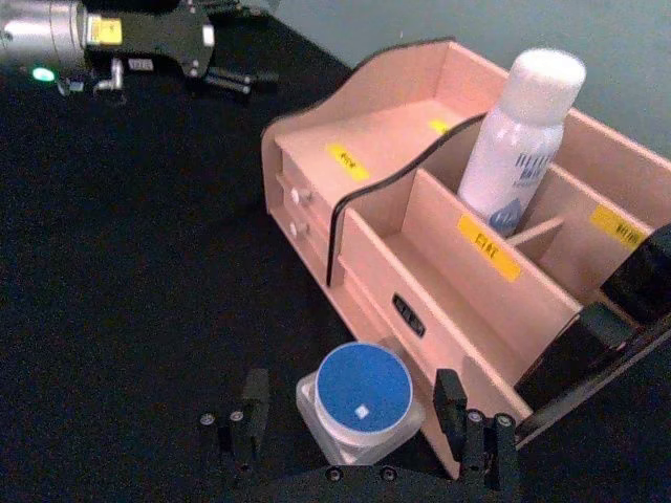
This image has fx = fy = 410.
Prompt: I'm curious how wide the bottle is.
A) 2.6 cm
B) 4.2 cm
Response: B) 4.2 cm

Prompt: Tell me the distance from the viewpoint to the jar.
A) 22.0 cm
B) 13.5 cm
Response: A) 22.0 cm

